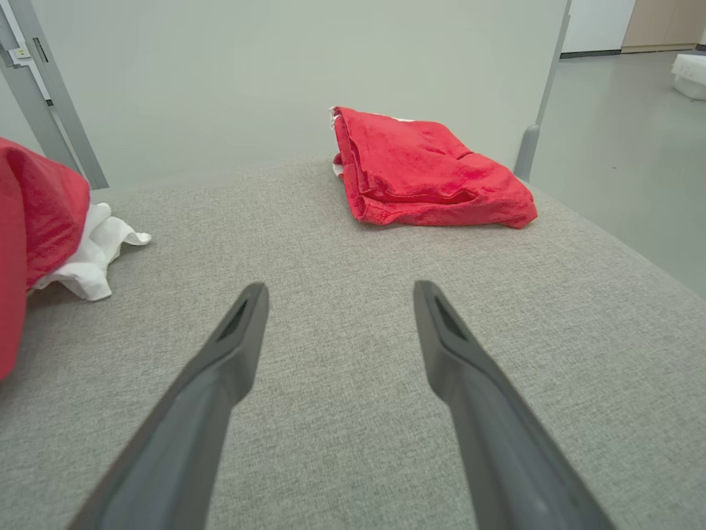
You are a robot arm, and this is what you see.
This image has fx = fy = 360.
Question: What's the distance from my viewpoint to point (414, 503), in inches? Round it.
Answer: Approx. 6 inches.

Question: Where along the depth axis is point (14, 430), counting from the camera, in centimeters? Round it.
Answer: Approx. 16 centimeters.

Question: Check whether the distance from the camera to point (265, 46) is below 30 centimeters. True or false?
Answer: False.

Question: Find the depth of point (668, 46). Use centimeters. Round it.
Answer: Approx. 331 centimeters.

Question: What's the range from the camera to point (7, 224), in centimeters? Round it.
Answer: Approx. 17 centimeters.

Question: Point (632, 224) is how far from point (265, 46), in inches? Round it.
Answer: Approx. 55 inches.

